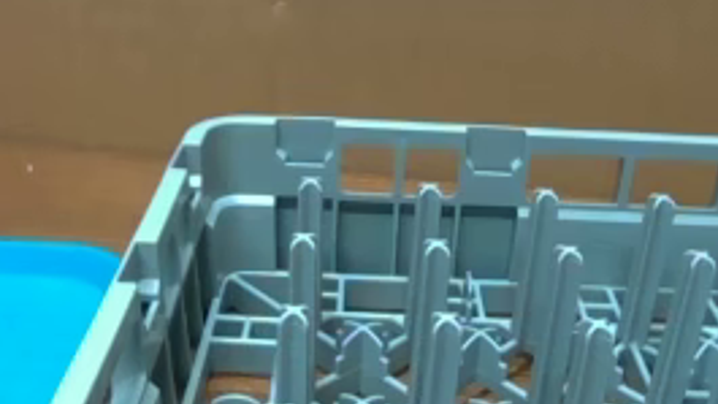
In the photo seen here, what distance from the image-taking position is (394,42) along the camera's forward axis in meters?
0.595

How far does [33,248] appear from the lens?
482 mm

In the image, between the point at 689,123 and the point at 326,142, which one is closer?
the point at 326,142

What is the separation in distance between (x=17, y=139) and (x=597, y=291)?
44.0 centimetres

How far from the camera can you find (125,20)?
2.024 ft

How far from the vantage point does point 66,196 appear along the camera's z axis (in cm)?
57.2

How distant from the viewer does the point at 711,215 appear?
0.445 m

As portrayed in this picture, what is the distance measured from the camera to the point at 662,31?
1.858ft

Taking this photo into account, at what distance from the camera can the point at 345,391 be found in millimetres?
390

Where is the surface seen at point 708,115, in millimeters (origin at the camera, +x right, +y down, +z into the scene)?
(234, -58, 584)

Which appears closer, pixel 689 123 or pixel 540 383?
pixel 540 383

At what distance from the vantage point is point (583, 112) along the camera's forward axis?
597mm

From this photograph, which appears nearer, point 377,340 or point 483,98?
point 377,340

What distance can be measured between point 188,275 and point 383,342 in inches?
3.70

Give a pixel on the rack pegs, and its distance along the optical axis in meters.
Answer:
[592, 397], 0.301 meters

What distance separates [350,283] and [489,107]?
212 millimetres

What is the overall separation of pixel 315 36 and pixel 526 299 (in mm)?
269

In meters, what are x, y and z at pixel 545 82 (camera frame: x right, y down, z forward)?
(0.126, -0.080, 0.591)
